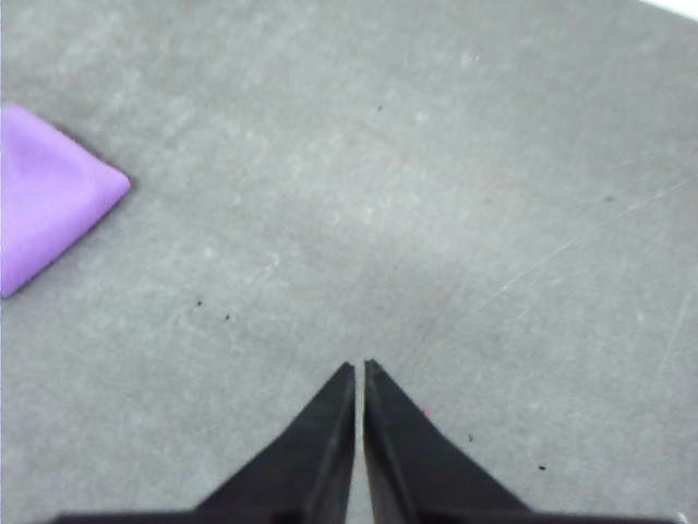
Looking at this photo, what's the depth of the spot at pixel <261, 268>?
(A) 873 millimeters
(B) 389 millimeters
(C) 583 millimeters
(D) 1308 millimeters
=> B
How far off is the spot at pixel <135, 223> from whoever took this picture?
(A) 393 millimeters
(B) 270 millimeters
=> A
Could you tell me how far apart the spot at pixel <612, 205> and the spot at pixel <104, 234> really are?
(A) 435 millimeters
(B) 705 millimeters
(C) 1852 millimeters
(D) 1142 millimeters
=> A
